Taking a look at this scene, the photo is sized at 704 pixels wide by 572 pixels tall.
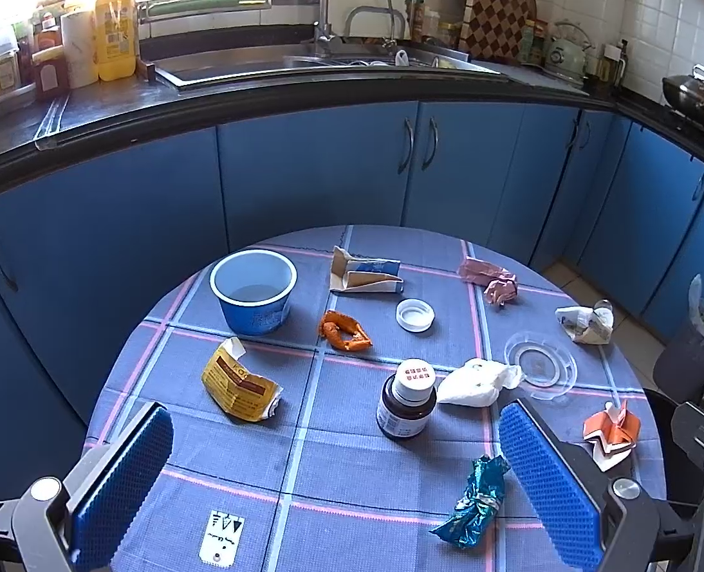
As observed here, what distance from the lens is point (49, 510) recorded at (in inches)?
2.08

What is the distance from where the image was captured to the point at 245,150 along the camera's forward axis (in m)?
0.53

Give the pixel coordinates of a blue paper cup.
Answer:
(255,292)

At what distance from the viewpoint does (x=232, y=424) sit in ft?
1.02

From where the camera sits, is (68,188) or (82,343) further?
(82,343)

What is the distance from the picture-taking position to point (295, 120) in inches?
21.48

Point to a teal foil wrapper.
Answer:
(473, 504)

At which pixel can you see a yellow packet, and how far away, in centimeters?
[240,387], 31.1 centimeters

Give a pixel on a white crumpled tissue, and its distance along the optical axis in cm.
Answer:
[479,382], 34.2 cm

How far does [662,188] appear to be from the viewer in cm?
111.2

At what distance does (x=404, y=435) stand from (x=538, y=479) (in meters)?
0.24

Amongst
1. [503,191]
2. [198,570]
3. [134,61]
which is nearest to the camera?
[198,570]

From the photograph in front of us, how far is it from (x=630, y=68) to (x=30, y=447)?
257.2 cm

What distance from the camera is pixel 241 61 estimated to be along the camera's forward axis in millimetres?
863

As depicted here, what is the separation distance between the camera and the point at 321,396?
0.34 metres

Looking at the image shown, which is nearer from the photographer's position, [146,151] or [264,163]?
[146,151]

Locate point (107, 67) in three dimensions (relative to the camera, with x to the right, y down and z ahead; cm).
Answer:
(-47.7, -44.1, 59.2)

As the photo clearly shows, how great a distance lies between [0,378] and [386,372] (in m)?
0.60

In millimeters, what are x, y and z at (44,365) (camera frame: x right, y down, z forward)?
(-500, 125, 495)

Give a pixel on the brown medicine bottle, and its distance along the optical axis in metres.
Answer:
(406,406), 0.290 metres

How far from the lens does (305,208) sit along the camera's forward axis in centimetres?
65.7

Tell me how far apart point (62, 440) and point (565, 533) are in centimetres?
84.1
